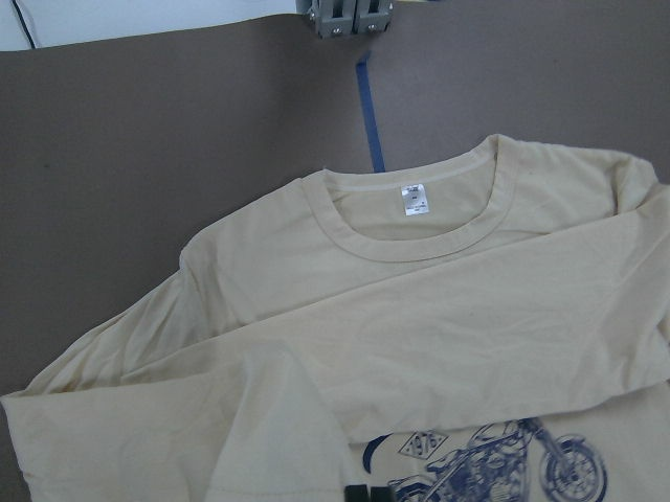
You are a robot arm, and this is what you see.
What distance separates the surface at (98, 464) from the camera?
Options: 98.9 cm | 58.9 cm | 35.1 cm
35.1 cm
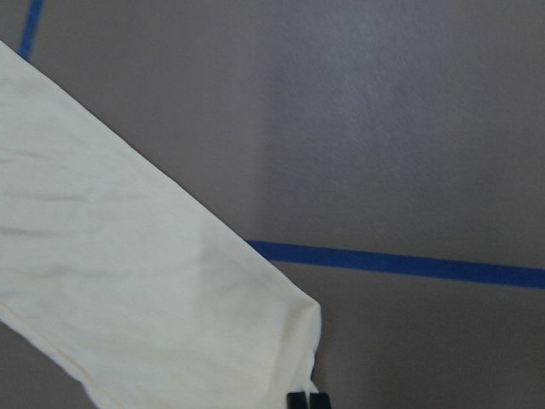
What distance separates the surface at (387, 390) from the camera?
Options: 5.9 cm | 3.2 cm | 10.8 cm | 19.9 cm
19.9 cm
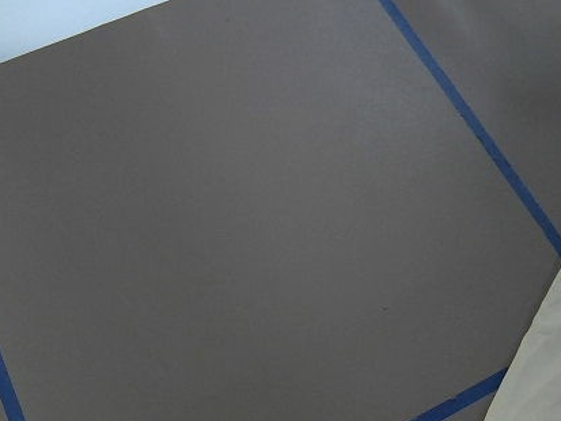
What distance separates the surface at (458, 55) from the camera?
Options: 86.6 cm | 54.8 cm | 136.8 cm
54.8 cm
